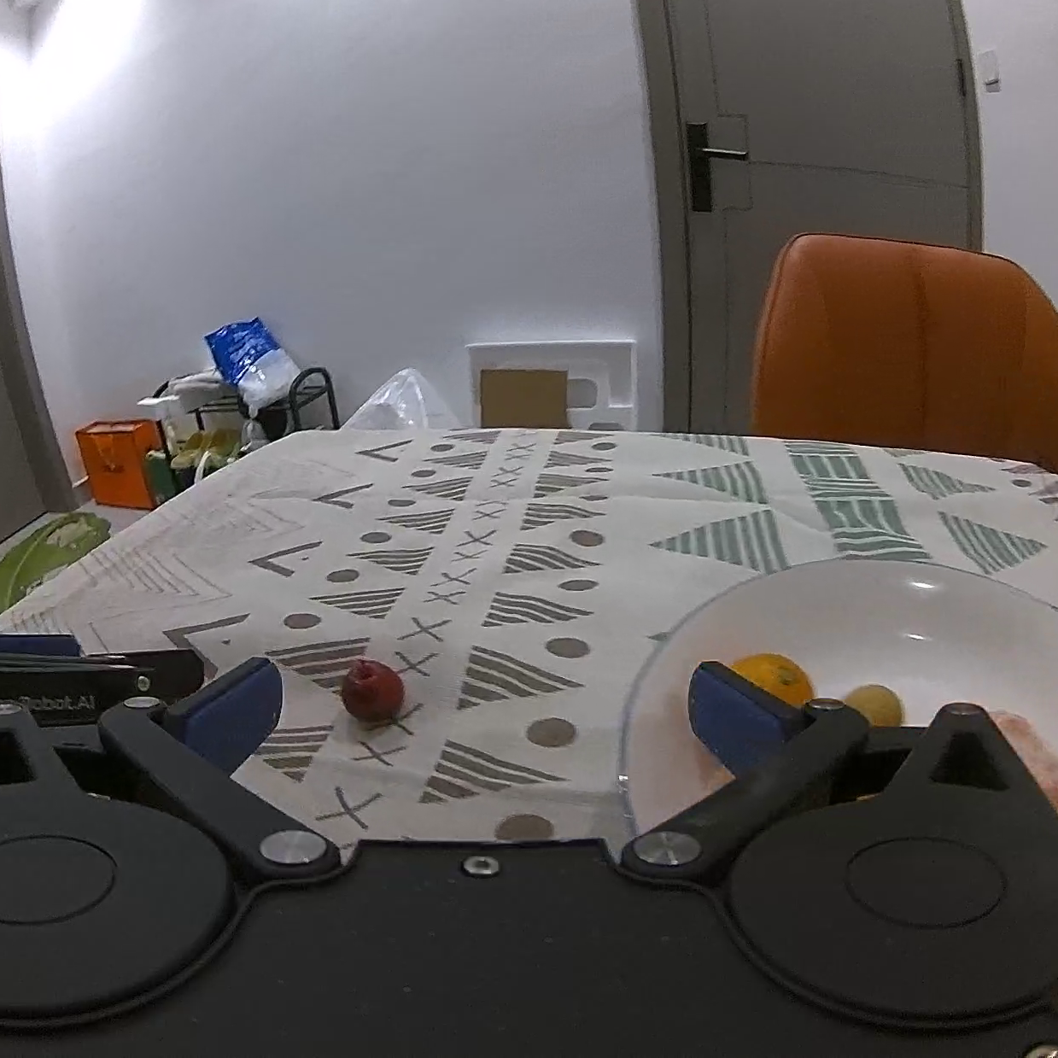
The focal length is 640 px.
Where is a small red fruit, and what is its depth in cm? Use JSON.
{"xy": [371, 689], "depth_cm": 24.6}
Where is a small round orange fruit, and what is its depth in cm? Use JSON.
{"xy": [793, 678], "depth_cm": 18.9}
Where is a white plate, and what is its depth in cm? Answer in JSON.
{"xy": [940, 635], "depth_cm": 21.2}
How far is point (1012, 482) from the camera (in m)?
0.36
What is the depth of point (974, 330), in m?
0.58
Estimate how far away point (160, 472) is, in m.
2.17
